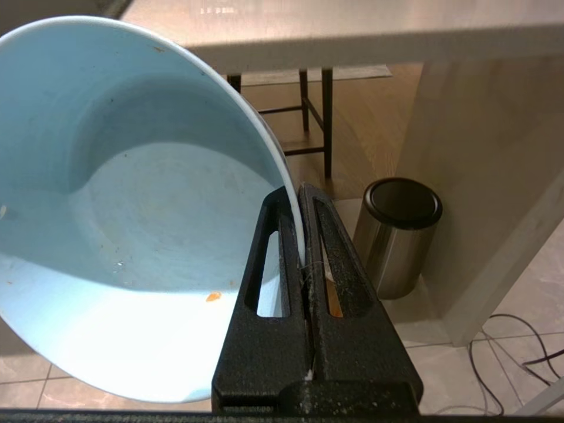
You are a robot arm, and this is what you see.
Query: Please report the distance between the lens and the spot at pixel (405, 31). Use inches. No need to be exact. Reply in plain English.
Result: Seen from the camera, the spot at pixel (405, 31) lies at a depth of 18 in.
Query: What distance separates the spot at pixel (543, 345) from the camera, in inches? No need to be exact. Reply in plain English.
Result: The spot at pixel (543, 345) is at a depth of 42 in.
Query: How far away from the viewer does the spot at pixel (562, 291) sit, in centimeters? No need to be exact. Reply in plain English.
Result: The depth of the spot at pixel (562, 291) is 120 cm.
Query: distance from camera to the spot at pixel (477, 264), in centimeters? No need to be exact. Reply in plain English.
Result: The depth of the spot at pixel (477, 264) is 93 cm.
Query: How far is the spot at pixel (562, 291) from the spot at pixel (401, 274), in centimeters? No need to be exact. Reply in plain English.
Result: The spot at pixel (562, 291) and the spot at pixel (401, 274) are 55 cm apart.
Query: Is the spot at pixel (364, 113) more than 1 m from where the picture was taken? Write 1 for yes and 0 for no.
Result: 1
